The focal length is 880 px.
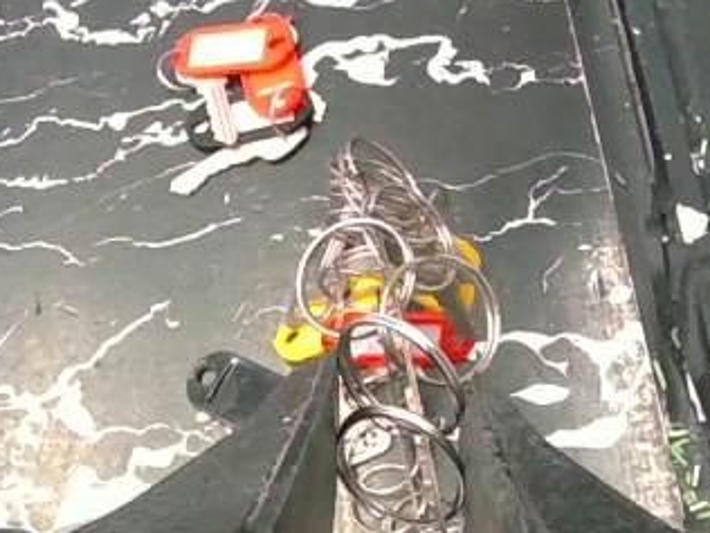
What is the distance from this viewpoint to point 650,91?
0.316m

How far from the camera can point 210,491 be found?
9.1cm

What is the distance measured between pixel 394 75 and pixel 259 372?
12.2cm

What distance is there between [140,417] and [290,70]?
0.448 feet

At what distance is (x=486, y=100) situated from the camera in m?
0.321

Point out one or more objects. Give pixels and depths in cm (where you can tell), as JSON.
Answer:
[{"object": "keys", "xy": [376, 331]}, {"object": "red tag", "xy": [237, 66], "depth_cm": 33.3}, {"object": "keyring", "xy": [383, 376]}]

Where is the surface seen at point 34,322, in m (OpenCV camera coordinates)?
(-0.112, 0.020, 0.314)

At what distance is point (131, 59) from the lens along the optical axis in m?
0.353

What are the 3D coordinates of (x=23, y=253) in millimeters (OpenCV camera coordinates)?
(-120, -5, 325)

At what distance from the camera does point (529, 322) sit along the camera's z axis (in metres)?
0.286

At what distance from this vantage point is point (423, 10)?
1.117ft

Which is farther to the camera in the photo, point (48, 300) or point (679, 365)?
point (48, 300)

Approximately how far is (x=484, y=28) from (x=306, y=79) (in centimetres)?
7.0

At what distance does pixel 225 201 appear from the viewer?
321 mm

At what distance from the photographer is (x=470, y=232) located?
0.301 m

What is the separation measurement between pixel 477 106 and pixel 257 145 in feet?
0.268
